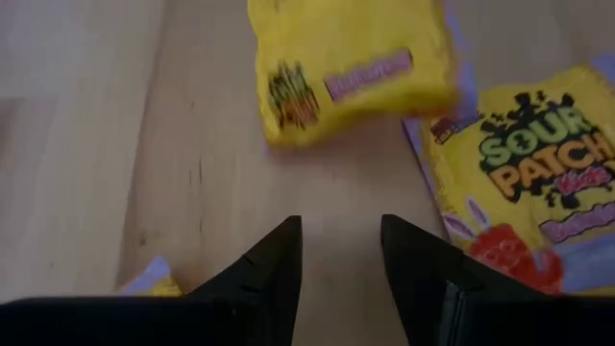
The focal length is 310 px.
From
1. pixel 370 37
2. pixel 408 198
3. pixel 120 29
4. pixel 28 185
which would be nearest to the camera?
pixel 370 37

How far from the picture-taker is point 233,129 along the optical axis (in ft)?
0.442

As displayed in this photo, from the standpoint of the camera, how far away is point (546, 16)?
0.435 feet

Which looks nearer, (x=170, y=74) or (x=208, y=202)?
(x=208, y=202)

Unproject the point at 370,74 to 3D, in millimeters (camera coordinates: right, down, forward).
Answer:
(18, -30, 92)

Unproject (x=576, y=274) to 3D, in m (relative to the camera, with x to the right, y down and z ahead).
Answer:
(0.080, 0.030, 0.093)

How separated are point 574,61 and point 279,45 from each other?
119 mm

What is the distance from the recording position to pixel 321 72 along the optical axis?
0.099 metres

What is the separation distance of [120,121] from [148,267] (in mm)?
73

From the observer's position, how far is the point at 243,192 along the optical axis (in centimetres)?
12.5

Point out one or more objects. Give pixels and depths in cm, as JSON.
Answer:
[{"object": "blurred packet", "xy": [351, 67], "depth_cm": 9.5}]

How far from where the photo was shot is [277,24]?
0.109 metres

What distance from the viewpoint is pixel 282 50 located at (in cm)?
10.6

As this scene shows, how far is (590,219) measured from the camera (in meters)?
0.095

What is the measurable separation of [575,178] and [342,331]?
0.298ft

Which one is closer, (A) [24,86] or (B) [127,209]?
(B) [127,209]

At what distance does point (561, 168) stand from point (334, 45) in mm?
84

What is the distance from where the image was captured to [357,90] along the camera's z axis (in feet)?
0.308
